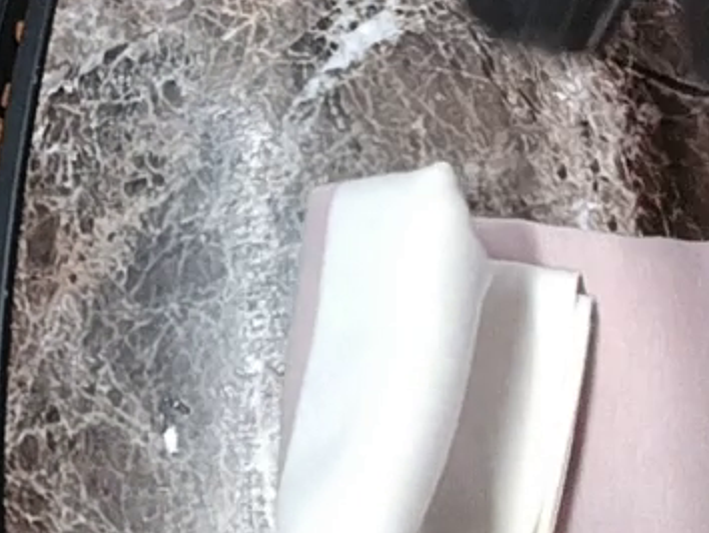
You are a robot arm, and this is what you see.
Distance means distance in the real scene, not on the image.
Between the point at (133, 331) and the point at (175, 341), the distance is 10mm.
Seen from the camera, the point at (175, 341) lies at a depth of 130mm.
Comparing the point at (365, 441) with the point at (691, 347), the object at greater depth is the point at (691, 347).
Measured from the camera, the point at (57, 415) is 131mm away.
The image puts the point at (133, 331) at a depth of 133mm.
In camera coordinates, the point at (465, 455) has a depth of 104mm.
